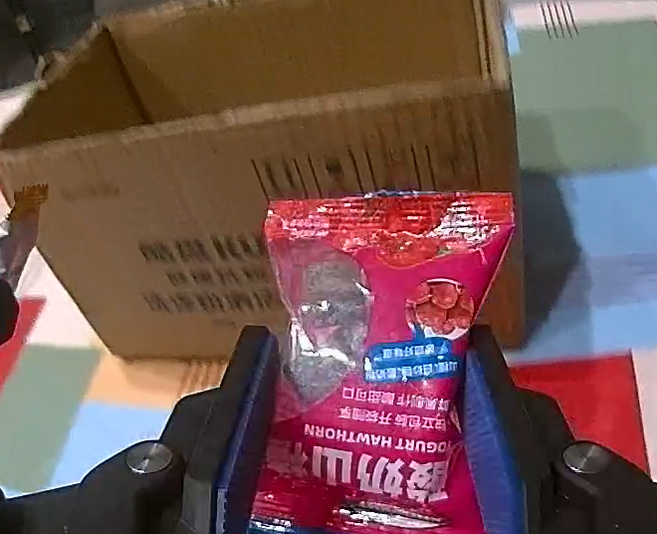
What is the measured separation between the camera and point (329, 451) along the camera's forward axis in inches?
4.52

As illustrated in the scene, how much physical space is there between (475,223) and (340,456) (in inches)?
2.10

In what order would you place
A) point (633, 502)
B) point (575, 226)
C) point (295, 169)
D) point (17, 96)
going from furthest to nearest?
1. point (17, 96)
2. point (575, 226)
3. point (295, 169)
4. point (633, 502)

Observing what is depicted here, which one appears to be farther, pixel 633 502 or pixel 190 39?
pixel 190 39

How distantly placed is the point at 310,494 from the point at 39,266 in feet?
1.303

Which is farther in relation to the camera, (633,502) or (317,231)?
(317,231)

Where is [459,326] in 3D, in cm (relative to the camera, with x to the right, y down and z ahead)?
(2.4, 1.1, 11.3)

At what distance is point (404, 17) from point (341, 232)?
0.229 metres

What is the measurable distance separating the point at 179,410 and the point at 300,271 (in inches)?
1.73

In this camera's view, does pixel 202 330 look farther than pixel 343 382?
Yes

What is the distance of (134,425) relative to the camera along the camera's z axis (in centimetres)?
32.1

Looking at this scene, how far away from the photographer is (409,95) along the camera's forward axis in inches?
7.66

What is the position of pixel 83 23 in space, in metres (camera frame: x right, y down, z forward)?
(-0.748, -0.702, 1.631)

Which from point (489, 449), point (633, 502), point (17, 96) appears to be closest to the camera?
point (633, 502)

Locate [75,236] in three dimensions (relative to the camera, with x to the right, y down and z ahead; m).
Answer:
(-0.119, -0.011, 0.271)

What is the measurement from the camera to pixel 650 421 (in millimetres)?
248

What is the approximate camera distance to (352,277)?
123mm

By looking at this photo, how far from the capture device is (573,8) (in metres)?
0.518

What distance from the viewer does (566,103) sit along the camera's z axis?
0.422m

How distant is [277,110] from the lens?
0.208 metres

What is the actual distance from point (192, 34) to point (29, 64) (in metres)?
1.752

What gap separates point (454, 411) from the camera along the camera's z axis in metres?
0.112

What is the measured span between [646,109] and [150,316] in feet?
1.186
